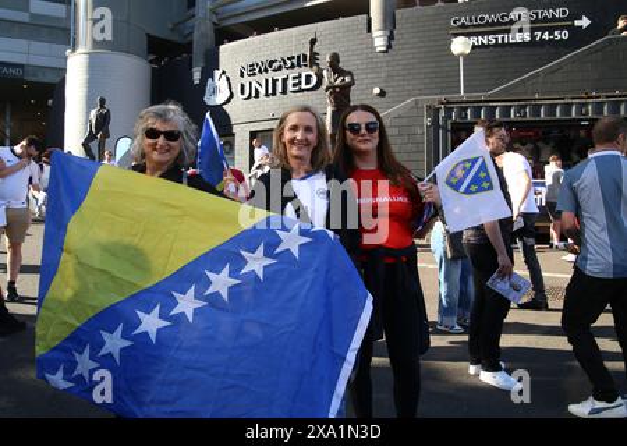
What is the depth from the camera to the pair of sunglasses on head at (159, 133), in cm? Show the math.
Edges: (143, 133), (180, 136)
Real span across the line of sight ≈ 19.2 cm
Apparent span = √((180 − 143)² + (136 − 133)²) = 37 px
Focal length ≈ 540 px
Depth = focal length × real span / apparent span = 540 × 19.2 / 37 = 280.2 cm
